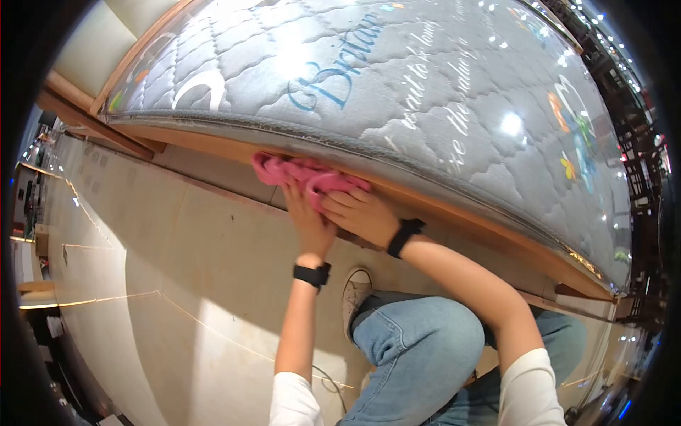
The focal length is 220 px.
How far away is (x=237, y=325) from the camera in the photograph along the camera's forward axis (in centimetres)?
65.8

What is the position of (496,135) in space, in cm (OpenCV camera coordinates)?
(22.7, -14.1, 25.0)

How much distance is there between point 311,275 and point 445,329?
0.227m

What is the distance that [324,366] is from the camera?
63.5 cm

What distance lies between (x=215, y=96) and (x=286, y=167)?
181 millimetres

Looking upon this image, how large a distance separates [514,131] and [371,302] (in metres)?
0.485

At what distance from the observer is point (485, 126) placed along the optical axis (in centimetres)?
25.0

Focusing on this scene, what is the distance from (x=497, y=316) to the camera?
0.221 m

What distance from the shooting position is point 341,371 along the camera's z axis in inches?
25.11

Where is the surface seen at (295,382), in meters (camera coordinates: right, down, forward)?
(-0.078, 0.235, 0.269)

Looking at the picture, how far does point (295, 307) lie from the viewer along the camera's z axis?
34.5 centimetres

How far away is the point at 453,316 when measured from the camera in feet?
0.745

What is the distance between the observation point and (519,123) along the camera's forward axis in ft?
0.838

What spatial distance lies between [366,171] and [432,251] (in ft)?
0.464

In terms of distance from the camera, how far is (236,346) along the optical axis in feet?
2.176

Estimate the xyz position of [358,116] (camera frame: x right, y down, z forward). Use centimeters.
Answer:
(1.5, -13.8, 24.6)
